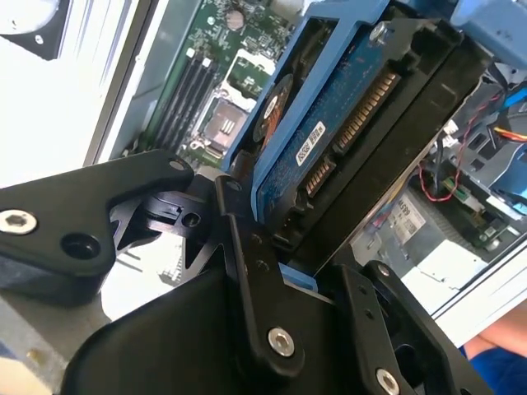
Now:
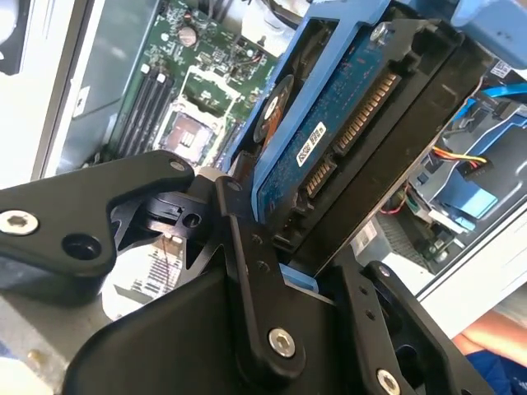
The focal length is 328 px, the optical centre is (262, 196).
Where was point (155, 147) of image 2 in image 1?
[193, 135]
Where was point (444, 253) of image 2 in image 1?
[495, 242]
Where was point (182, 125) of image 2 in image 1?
[223, 112]
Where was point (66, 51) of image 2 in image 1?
[132, 26]
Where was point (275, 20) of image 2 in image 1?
out of view
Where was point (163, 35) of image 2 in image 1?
[209, 19]
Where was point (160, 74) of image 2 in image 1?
[206, 58]
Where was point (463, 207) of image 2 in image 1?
[522, 193]
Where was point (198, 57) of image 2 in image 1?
[244, 41]
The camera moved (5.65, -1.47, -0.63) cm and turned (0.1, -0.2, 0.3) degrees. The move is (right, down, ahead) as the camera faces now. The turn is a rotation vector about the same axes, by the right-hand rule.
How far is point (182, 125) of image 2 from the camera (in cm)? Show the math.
In image 1: (223, 112)
Lens distortion: small
Without the rotation = (223, 112) rotated by (-0.1, 0.2, -0.3) degrees = (224, 113)
Parallax in x = 224 − 182 = 42 px
Pixels from centre = 224 − 262 = -38 px
Depth = (focal length × move right − pixels from centre × move ahead) ÷ parallax = (328 × 5.65 − (-38) × (-0.63)) ÷ 42 = (1853.2 − 23.94) ÷ 42 = 1829.26 ÷ 42 = 43.6 cm
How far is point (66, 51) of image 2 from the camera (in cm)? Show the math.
In image 1: (132, 26)
Lens distortion: small
Without the rotation = (132, 26) rotated by (-0.1, 0.2, -0.3) degrees = (133, 28)
Parallax in x = 133 − 66 = 67 px
Pixels from centre = 133 − 262 = -129 px
Depth = (focal length × move right − pixels from centre × move ahead) ÷ parallax = (328 × 5.65 − (-129) × (-0.63)) ÷ 67 = (1853.2 − 81.27) ÷ 67 = 1771.93 ÷ 67 = 26.4 cm
